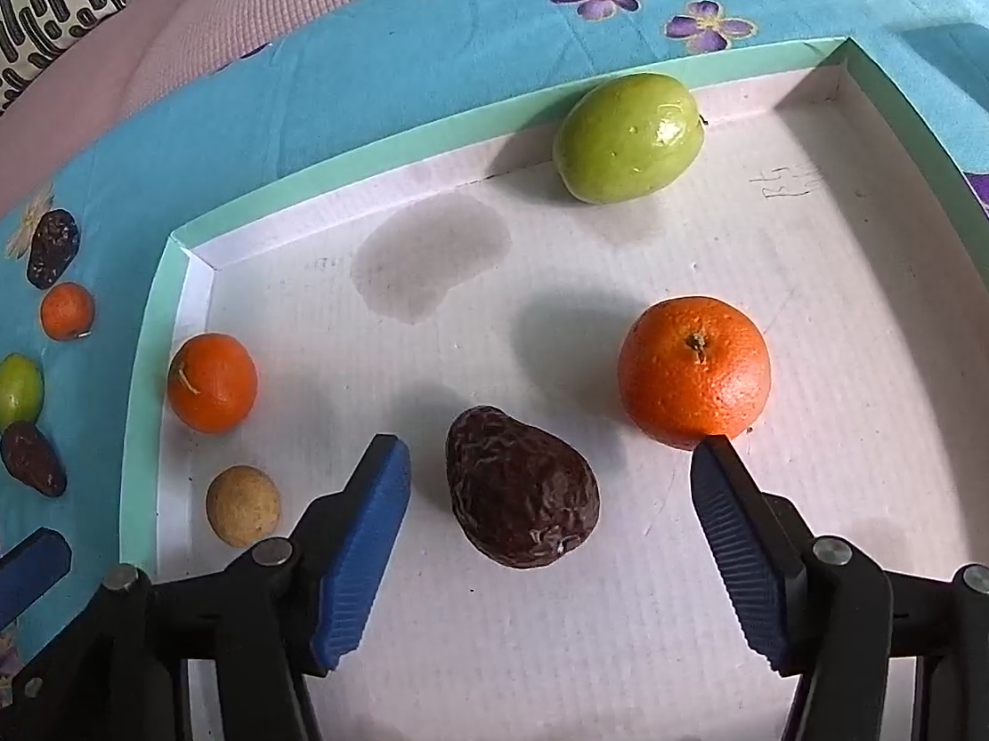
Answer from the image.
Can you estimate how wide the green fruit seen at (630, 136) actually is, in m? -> Probably around 0.048 meters.
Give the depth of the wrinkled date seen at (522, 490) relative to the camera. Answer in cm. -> About 11.7 centimeters.
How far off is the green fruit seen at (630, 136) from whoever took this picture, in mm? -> The camera is 156 millimeters from the green fruit seen at (630, 136).
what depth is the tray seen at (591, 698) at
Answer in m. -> 0.116 meters, roughly.
